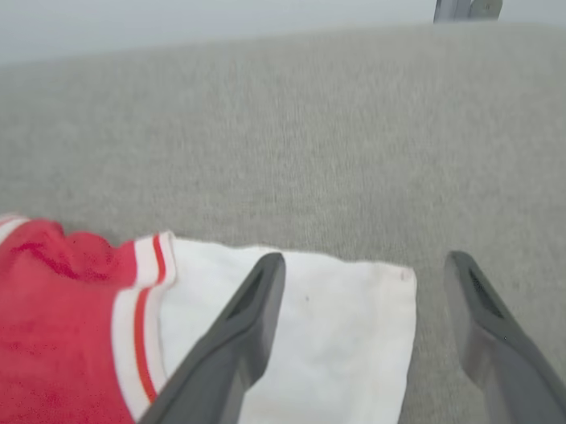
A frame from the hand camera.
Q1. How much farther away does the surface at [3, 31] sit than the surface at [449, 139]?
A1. ~212 millimeters

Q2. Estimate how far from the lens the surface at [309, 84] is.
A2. ~264 millimeters

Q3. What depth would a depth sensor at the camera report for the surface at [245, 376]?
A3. ~84 millimeters

